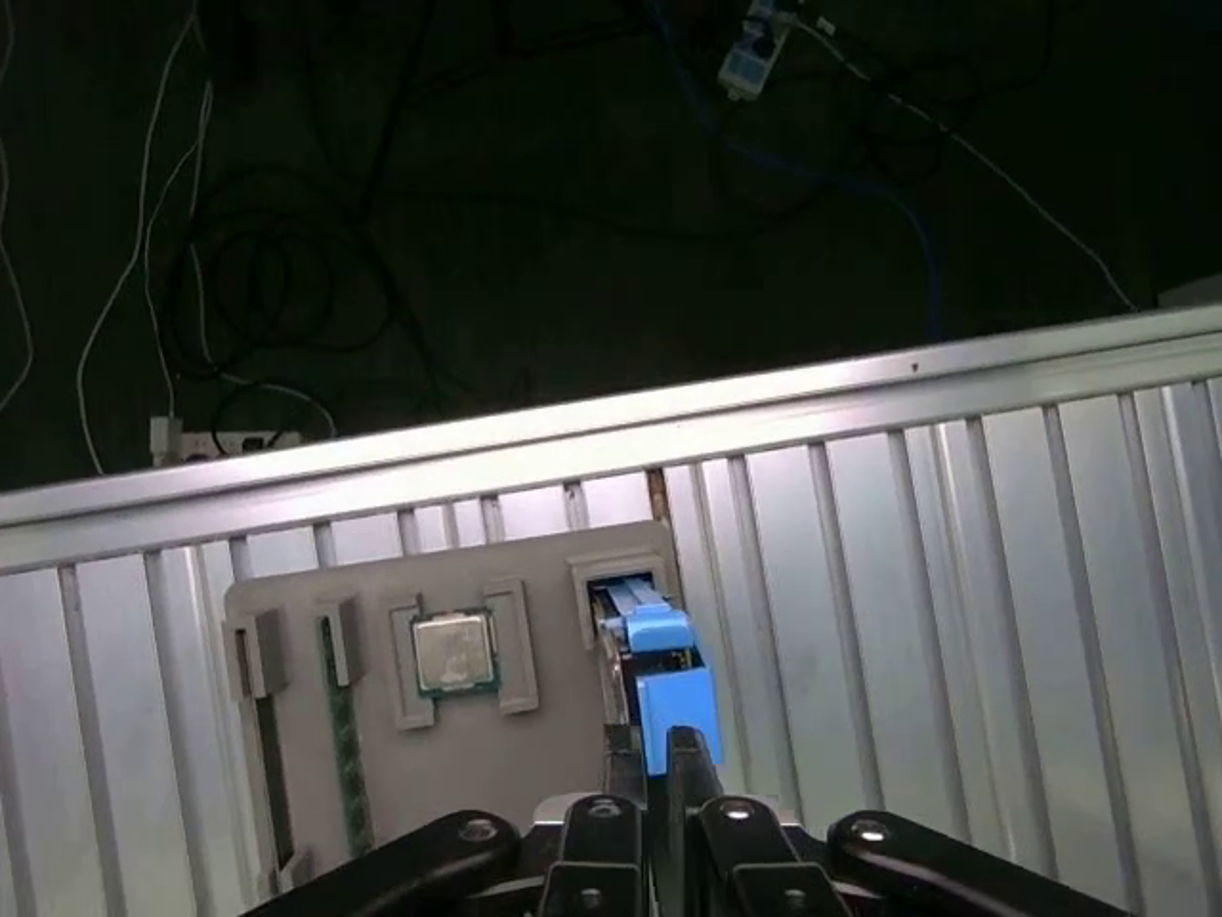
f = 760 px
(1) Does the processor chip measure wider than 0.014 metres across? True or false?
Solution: True
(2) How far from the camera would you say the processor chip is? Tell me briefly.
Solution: The processor chip sits 0.335 metres from the camera.
